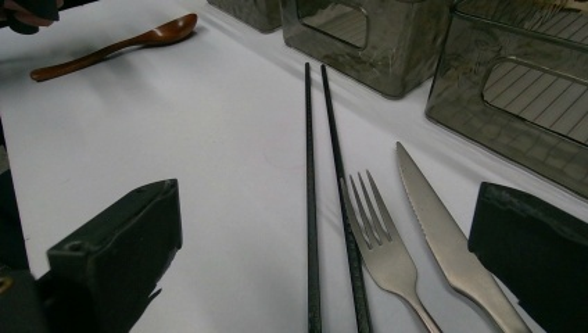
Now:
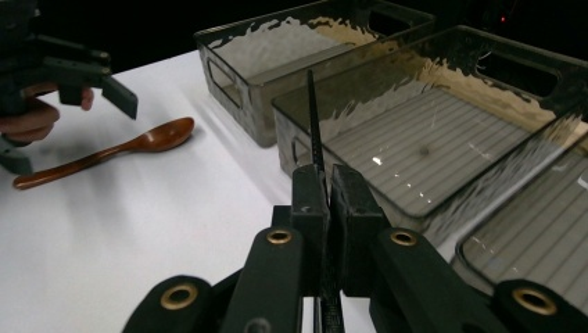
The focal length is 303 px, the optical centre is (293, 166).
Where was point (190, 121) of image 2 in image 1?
[195, 17]
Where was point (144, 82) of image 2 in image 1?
[141, 0]
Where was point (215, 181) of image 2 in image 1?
[226, 58]
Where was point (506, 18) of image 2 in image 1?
out of view
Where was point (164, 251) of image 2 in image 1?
[189, 104]
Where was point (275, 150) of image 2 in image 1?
[278, 33]
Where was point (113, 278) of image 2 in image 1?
[147, 125]
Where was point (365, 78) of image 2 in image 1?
out of view
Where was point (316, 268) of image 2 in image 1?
on the gripper
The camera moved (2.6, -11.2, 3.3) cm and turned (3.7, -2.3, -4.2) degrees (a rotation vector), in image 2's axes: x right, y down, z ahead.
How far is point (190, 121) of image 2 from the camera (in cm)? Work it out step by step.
In image 1: (195, 17)
Lens distortion: small
Without the rotation = (195, 17) rotated by (-3.7, 2.3, 4.2) degrees = (221, 36)
Disparity in y = 36 - 121 = -85 px
Pixels from centre = 36 - 166 = -130 px
Depth = (focal length · move down - pixels from centre · move ahead) / disparity = (303 · (-11.2) - (-130) · 3.3) / (-85) = (-3393.6 - (-429)) / (-85) = -2964.6 / (-85) = 34.9 cm
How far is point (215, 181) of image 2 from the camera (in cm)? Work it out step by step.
In image 1: (226, 58)
Lens distortion: small
Without the rotation = (226, 58) rotated by (-3.7, 2.3, 4.2) degrees = (247, 76)
Disparity in y = 76 - 181 = -105 px
Pixels from centre = 76 - 166 = -90 px
Depth = (focal length · move down - pixels from centre · move ahead) / disparity = (303 · (-11.2) - (-90) · 3.3) / (-105) = (-3393.6 - (-297)) / (-105) = -3096.6 / (-105) = 29.5 cm
